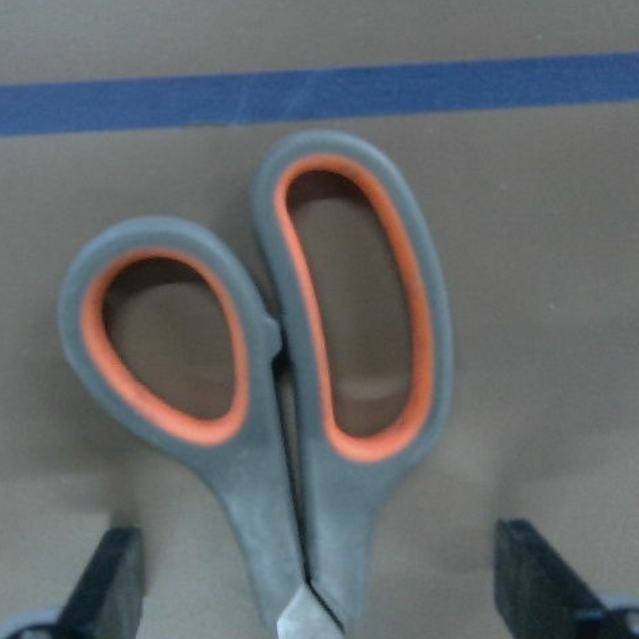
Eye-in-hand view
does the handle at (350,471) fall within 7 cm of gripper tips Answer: yes
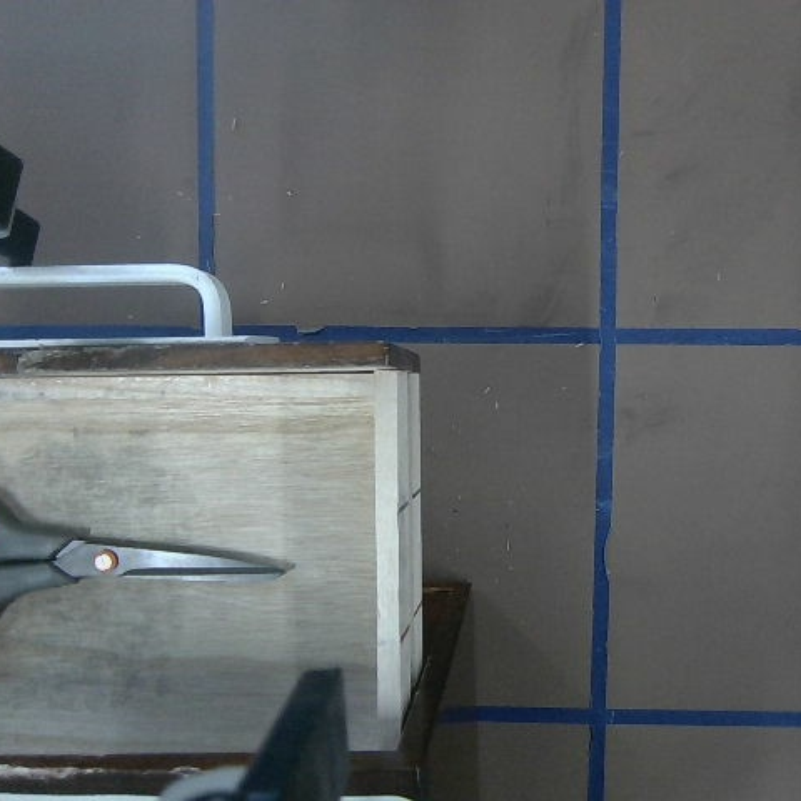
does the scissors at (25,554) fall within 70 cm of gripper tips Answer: yes
